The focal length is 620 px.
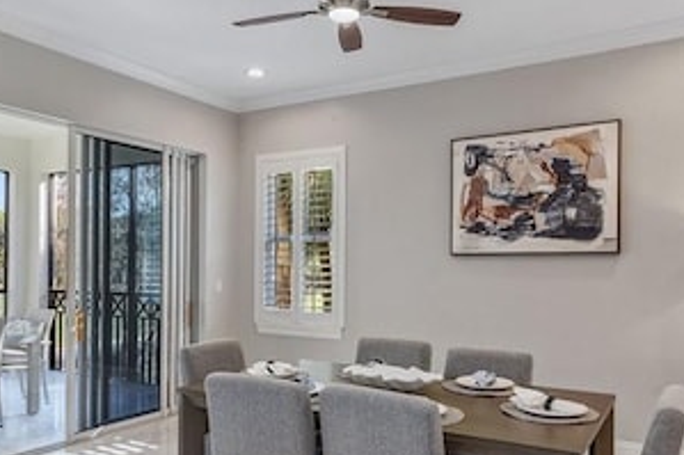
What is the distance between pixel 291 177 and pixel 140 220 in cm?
132

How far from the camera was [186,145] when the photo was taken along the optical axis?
17.3 feet

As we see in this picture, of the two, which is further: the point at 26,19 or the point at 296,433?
the point at 26,19

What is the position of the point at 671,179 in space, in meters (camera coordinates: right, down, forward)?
(2.06, -0.29, 3.86)

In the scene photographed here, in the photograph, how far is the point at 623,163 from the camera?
4.00m

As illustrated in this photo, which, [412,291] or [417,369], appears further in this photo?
[412,291]

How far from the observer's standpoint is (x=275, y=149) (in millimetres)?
5590

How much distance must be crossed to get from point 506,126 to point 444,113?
51 centimetres

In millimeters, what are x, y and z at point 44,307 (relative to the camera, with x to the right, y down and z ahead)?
(-3634, 1005, 7520)

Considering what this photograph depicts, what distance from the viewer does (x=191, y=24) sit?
4.02m

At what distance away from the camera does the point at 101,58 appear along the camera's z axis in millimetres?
4561

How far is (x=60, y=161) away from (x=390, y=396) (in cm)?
666

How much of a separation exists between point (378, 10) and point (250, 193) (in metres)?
2.91

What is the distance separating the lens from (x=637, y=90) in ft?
13.1

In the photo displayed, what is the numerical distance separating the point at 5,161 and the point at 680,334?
7.29 metres

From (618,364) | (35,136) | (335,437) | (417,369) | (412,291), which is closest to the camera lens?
(335,437)

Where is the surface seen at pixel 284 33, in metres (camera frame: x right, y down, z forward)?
(-0.37, -1.25, 4.15)

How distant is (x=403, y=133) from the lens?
4.90 metres

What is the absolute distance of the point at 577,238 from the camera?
13.4 feet

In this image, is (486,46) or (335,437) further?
(486,46)

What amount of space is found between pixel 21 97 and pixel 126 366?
2159mm

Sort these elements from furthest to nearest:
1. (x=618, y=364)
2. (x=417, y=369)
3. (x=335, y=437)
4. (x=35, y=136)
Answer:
(x=35, y=136) → (x=618, y=364) → (x=417, y=369) → (x=335, y=437)

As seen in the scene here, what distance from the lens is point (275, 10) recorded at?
385 centimetres
